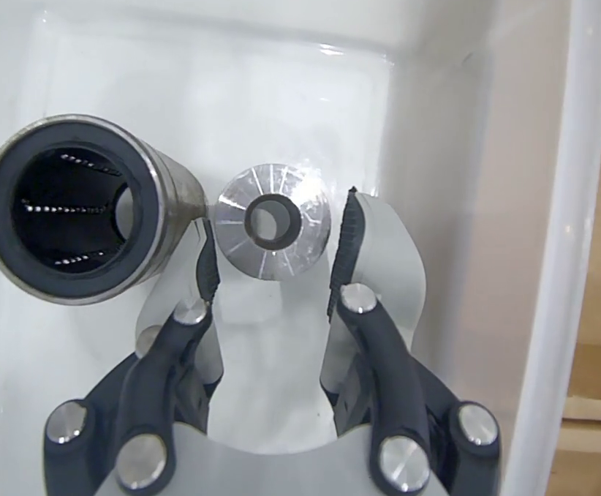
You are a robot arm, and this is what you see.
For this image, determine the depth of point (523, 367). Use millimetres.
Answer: Looks like 77 millimetres.
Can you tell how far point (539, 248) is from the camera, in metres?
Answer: Roughly 0.075 metres.
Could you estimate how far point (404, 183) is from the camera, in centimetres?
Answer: It's about 15.2 centimetres away.
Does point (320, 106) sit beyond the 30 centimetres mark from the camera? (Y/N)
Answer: N.
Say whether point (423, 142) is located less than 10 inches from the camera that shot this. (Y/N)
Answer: Y.
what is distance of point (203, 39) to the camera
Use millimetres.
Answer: Around 151 millimetres.
